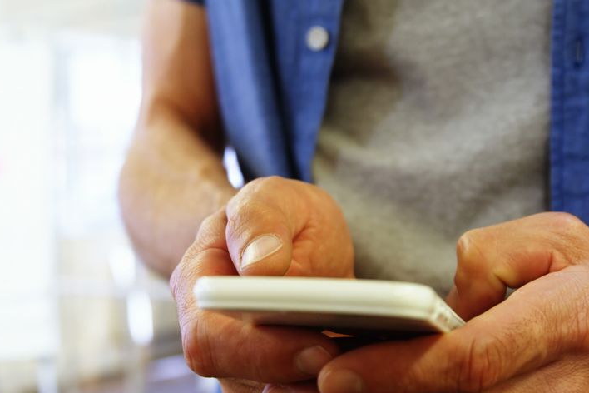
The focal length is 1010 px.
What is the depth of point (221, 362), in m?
0.337
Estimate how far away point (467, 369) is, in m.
0.316
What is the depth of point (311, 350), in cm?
32.0
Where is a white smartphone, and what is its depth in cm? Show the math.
Location: (329, 304)
Edge pixels: (195, 293), (462, 320)
Size in the image = sqrt((462 - 195)**2 + (320 - 293)**2) = 268 px
Physical size ~ 7.6 cm
Distance = focal length * physical size / size in the image = 1010 * 7.6 / 268 = 28.6 cm
